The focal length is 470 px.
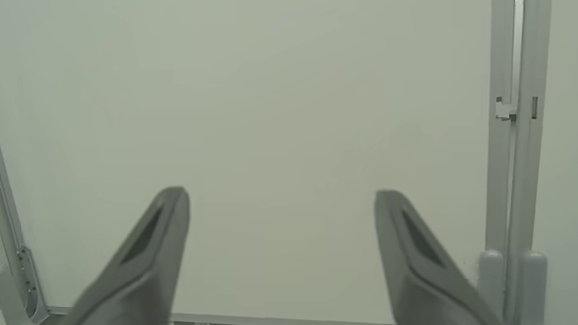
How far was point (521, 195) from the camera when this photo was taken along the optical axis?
0.781m

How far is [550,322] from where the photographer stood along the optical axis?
2.708ft

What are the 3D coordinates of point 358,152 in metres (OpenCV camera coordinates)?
(0.120, -0.016, 0.817)

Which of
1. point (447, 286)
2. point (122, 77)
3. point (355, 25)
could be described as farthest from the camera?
point (122, 77)

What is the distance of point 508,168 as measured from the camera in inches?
30.61

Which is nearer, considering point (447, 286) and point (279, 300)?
point (447, 286)

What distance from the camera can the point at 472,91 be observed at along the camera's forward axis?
756mm

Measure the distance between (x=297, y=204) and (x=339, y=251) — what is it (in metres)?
0.118

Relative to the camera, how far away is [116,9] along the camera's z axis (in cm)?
81.9

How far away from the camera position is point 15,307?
90.5 centimetres

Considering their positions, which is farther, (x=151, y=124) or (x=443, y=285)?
(x=151, y=124)

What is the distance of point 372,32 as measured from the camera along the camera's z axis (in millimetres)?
758

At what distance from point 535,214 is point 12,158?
1.007 m

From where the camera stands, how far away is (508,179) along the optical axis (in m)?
0.782

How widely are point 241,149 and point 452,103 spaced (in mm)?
368

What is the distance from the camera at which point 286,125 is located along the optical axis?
0.826 metres

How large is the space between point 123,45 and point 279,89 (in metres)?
0.301

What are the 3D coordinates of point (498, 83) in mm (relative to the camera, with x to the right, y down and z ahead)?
(327, -124, 746)

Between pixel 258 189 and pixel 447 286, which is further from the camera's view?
pixel 258 189

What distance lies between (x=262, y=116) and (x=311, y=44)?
0.151m

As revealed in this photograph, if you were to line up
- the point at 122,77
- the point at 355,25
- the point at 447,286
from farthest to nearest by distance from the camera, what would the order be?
the point at 122,77
the point at 355,25
the point at 447,286

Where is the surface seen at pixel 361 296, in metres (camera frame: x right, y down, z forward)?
(0.138, 0.255, 0.891)

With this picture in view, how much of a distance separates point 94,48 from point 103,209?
1.073 ft
